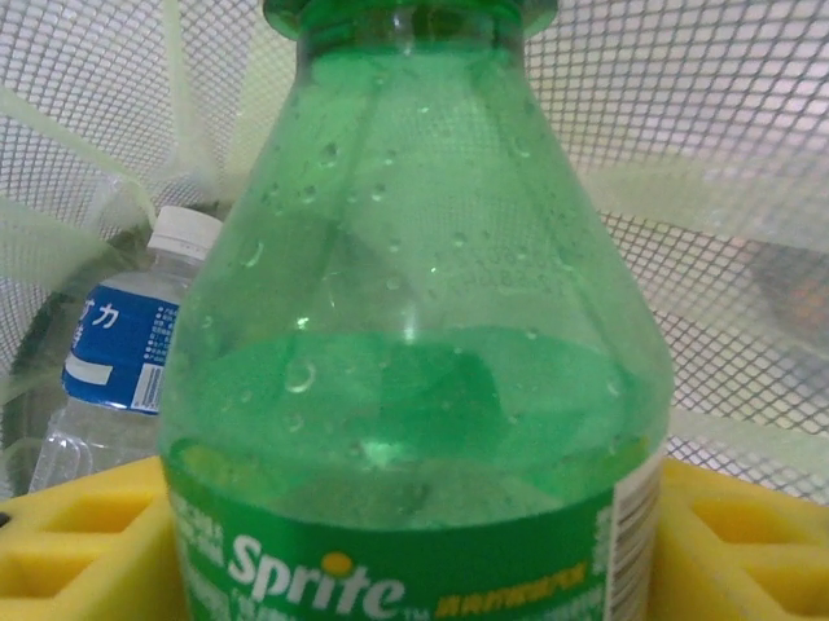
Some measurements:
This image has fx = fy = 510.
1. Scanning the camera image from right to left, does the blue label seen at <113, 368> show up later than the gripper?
Yes.
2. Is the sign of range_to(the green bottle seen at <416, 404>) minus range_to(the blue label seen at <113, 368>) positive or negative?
Negative.
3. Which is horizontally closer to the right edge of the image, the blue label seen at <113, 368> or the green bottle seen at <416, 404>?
The green bottle.
